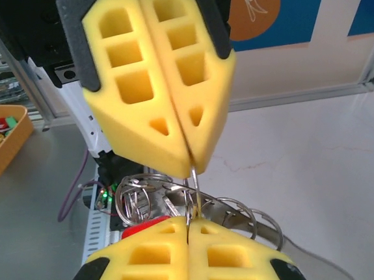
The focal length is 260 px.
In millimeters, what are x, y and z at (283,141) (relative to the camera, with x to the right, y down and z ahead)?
(241, 5, 640)

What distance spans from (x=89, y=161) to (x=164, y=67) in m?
0.621

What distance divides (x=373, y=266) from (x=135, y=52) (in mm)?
541

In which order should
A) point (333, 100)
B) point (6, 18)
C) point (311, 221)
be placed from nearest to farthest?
point (6, 18)
point (311, 221)
point (333, 100)

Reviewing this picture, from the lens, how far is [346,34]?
28.31 inches

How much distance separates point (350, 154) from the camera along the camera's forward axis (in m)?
0.595

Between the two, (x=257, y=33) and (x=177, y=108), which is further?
(x=257, y=33)

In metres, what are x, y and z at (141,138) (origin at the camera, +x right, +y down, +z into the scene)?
(-0.013, -0.001, 0.074)

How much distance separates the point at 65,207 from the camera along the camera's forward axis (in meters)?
0.558

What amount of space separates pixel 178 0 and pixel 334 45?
81.7 centimetres

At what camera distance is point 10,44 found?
0.361 ft

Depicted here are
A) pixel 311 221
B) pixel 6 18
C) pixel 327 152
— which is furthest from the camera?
pixel 327 152

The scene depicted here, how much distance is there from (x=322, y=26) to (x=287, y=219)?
0.531m

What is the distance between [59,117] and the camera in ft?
2.540

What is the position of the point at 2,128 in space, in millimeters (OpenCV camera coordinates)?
(-532, -32, 728)

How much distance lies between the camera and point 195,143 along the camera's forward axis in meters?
0.074

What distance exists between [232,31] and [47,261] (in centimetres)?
66.9

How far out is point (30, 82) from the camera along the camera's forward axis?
2.231 ft

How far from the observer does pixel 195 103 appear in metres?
0.077

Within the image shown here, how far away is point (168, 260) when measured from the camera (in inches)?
2.86

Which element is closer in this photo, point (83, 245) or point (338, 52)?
point (83, 245)

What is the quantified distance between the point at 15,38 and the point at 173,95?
3.29 inches

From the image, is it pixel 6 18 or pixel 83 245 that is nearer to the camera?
pixel 6 18
